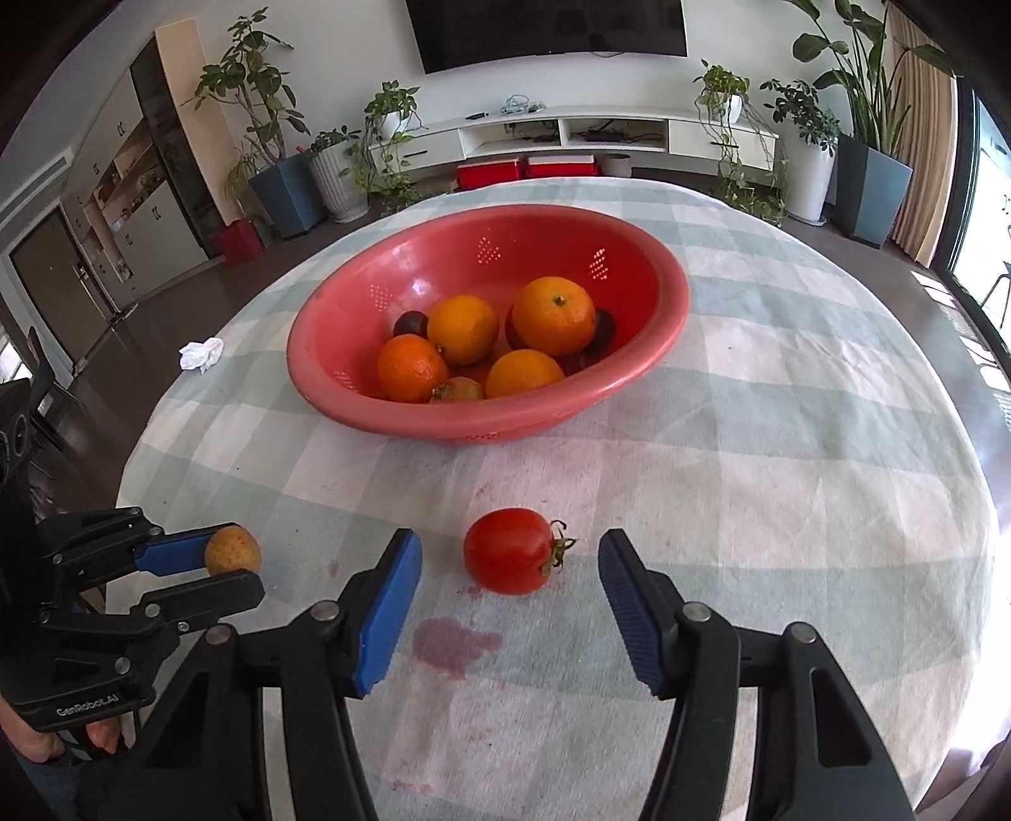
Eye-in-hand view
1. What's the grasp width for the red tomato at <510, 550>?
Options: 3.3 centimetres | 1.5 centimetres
3.3 centimetres
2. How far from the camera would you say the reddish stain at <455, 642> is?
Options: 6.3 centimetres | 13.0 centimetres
13.0 centimetres
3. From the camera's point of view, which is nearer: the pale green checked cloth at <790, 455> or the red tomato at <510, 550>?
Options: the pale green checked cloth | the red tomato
the red tomato
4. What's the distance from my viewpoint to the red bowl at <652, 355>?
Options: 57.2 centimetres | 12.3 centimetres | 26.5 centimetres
12.3 centimetres
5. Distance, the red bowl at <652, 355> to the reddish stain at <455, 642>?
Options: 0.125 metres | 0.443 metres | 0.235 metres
0.125 metres
